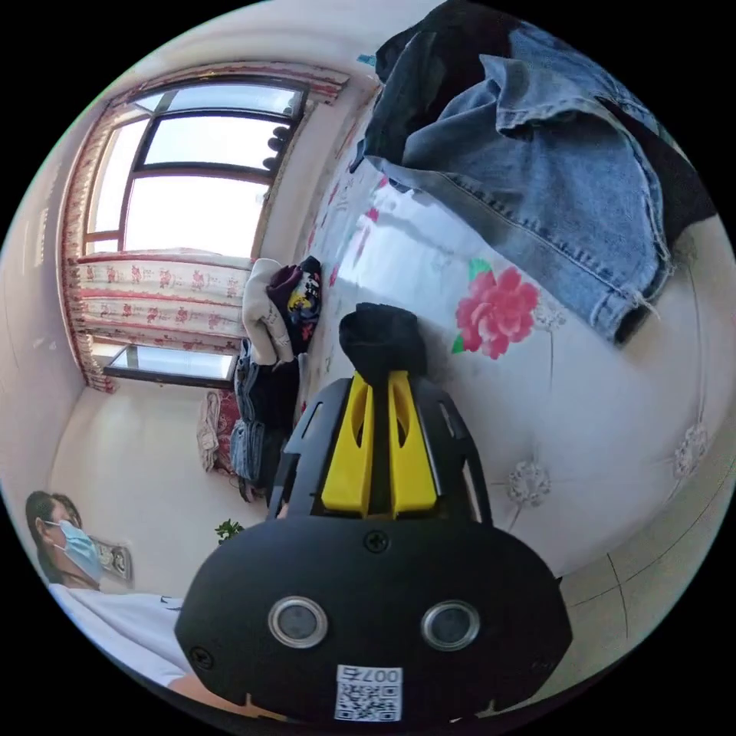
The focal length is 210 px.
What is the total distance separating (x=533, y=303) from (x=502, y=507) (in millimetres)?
143

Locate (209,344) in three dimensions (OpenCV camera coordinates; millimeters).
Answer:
(-1377, -274, 1559)

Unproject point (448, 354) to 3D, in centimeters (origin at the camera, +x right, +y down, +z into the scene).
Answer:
(7.3, -2.0, 18.6)

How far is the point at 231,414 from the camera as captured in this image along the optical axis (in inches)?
60.56

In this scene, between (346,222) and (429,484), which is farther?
(346,222)

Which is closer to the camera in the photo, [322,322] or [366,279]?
[366,279]

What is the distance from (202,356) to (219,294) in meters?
0.69

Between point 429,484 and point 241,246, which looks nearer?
point 429,484

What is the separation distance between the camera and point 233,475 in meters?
1.49

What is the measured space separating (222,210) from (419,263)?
76.37 inches

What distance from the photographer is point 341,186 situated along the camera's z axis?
696 millimetres

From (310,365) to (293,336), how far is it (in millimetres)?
118

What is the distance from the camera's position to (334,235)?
2.060ft

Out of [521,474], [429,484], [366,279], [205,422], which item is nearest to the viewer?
[429,484]

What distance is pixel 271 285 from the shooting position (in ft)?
1.92

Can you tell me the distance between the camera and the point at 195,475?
4.448 ft

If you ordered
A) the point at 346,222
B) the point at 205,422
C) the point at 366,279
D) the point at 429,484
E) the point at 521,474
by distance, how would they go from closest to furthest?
1. the point at 429,484
2. the point at 521,474
3. the point at 366,279
4. the point at 346,222
5. the point at 205,422

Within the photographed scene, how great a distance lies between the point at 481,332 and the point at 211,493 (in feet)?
6.79

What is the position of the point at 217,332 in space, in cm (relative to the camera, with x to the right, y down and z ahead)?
(-125.7, -36.5, 151.3)

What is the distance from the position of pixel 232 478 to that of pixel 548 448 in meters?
2.04

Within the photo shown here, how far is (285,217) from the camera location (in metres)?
1.28

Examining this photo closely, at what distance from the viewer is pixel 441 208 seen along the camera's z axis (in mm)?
202

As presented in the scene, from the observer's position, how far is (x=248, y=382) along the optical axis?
2.397 ft
